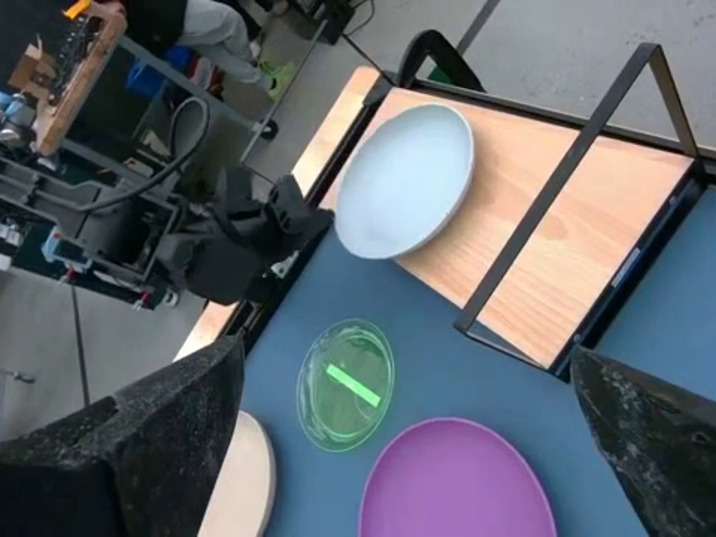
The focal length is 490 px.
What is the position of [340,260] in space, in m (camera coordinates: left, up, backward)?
(0.024, 0.011, -0.669)

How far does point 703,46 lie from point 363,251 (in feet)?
4.269

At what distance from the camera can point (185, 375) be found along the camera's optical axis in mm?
84

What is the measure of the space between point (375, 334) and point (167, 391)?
0.505 m

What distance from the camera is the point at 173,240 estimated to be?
41.9 cm

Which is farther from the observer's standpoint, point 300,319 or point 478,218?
point 300,319

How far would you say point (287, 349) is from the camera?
0.677m

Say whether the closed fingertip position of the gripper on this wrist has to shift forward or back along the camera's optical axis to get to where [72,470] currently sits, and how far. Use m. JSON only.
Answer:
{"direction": "back", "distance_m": 0.056}

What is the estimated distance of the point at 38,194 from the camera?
468 mm

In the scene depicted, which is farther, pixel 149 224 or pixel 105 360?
pixel 105 360

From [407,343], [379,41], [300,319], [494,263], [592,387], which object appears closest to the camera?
[592,387]

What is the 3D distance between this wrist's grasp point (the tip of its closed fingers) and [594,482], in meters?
0.345

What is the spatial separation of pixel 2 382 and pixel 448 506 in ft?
17.033

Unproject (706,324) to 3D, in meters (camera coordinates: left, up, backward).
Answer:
(-0.259, -0.042, -0.358)

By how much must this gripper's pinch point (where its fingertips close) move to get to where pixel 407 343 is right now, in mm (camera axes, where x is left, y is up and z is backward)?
(-46, -65, -430)

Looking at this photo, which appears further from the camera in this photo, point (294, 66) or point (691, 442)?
point (294, 66)

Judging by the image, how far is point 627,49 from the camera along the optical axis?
4.670 feet

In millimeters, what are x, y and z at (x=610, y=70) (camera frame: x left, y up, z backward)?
(-750, 587, -1434)

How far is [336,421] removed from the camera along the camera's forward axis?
1.858 ft

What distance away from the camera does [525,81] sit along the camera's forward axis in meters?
1.635

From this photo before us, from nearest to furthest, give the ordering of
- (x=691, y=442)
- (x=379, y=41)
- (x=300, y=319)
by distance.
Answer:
(x=691, y=442) → (x=300, y=319) → (x=379, y=41)

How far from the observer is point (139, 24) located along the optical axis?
234.7 cm

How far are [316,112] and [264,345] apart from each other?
6.513 feet

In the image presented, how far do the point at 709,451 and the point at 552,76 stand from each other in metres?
1.729

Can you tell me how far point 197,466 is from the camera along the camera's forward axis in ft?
0.274

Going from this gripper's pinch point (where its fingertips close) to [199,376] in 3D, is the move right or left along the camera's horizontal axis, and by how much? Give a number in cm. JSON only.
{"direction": "left", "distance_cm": 3.7}

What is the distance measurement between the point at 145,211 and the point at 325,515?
1.227 feet
